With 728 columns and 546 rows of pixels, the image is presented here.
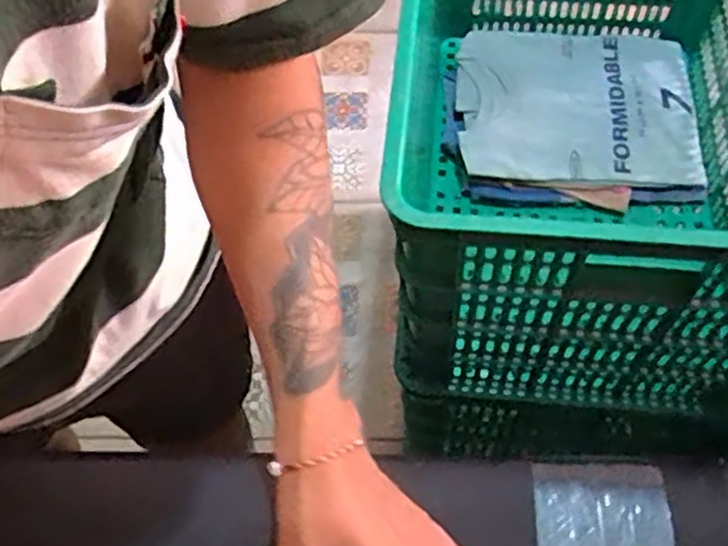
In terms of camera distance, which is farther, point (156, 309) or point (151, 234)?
point (156, 309)

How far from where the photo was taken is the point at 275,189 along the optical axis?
396mm

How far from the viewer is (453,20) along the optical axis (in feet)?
3.65

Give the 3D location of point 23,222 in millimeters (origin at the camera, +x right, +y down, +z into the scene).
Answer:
(-136, -21, 300)

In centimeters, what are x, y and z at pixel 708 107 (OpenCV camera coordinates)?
(46.9, -22.5, 96.5)

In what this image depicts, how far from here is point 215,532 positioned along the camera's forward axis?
1.605ft

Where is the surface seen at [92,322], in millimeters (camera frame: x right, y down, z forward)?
(-182, 33, 505)

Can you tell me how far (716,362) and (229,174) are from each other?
567mm

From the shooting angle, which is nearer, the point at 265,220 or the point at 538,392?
the point at 265,220

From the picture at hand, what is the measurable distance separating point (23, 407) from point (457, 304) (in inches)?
14.72

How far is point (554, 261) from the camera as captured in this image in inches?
23.82

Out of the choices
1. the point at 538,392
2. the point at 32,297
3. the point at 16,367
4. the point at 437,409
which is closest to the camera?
the point at 32,297

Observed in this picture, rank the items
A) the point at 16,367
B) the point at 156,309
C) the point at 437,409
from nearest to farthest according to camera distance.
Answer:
the point at 16,367 < the point at 156,309 < the point at 437,409

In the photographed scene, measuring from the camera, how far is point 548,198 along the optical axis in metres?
0.96

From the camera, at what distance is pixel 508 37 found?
1095 millimetres

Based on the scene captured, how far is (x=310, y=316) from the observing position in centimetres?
39.9

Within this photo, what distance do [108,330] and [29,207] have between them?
237mm

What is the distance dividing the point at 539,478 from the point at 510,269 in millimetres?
182

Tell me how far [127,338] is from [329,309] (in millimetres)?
202

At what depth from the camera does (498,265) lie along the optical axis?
61.4cm

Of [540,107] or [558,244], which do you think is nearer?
[558,244]

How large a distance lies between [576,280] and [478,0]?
0.61 metres

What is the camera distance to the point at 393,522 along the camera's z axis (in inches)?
16.14
